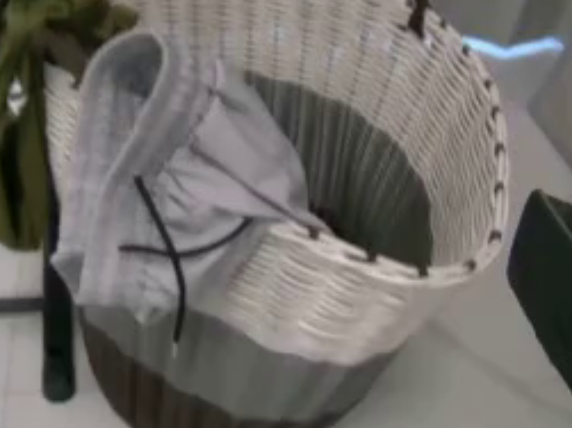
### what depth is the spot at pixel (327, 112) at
0.838 metres

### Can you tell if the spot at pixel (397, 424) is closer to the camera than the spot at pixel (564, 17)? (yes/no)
yes

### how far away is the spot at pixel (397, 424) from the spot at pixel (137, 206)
0.579 metres

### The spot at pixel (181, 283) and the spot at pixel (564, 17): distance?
1.331 metres

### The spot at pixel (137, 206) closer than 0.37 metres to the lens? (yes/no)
no

